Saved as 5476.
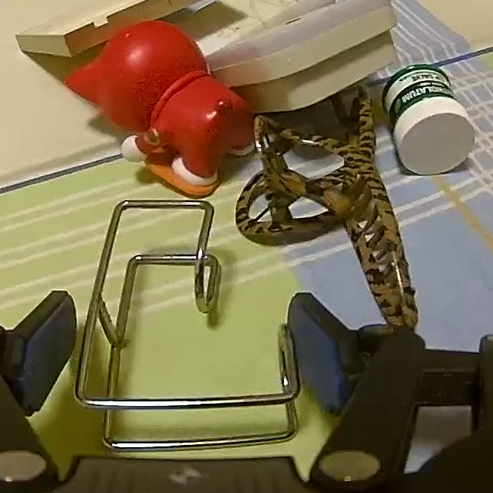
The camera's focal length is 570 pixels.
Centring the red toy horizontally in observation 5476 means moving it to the right.
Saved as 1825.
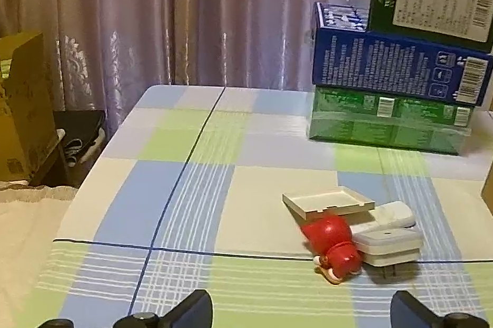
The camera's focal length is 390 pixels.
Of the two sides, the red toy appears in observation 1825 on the right.
